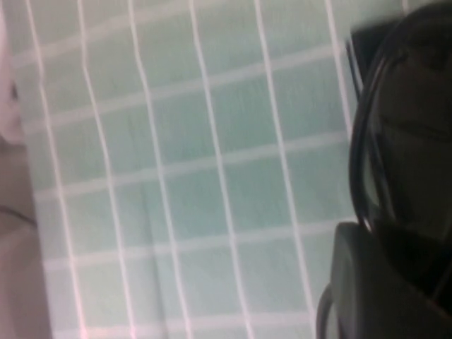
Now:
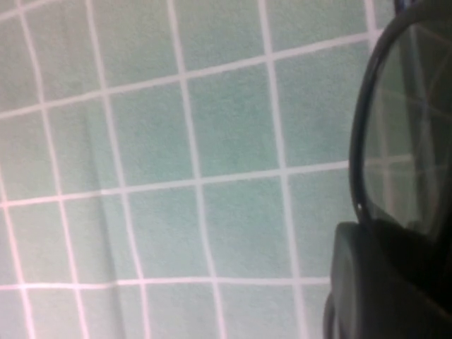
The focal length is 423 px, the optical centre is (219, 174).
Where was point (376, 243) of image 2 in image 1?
on the gripper
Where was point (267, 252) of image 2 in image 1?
[289, 294]
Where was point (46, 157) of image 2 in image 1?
[111, 222]
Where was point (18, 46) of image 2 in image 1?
[94, 138]
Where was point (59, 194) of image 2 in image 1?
[121, 252]
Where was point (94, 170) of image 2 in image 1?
[152, 232]
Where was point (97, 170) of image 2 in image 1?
[154, 232]
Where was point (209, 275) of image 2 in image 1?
[243, 314]
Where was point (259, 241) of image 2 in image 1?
[283, 286]
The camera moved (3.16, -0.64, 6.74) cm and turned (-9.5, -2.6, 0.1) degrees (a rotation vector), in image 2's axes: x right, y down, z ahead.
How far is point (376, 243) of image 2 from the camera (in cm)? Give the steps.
Match in image 1: it moves with the camera, so can't triangulate
Depth ≈ 10.0 cm
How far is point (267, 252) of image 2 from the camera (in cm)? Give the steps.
Match in image 1: (289, 294)
Lens distortion: small
With the camera's turn undone = (289, 294) rotated by (9.5, 2.6, -0.1) degrees = (306, 222)
Disparity in x = 306 - 267 = 39 px
Pixels from centre = 306 - 219 = 87 px
Depth = (focal length · move right - pixels from centre · move ahead) / disparity = (423 · 3.16 - 87 · 6.74) / 39 = (1336.68 - 586.38) / 39 = 750.3 / 39 = 19.2 cm
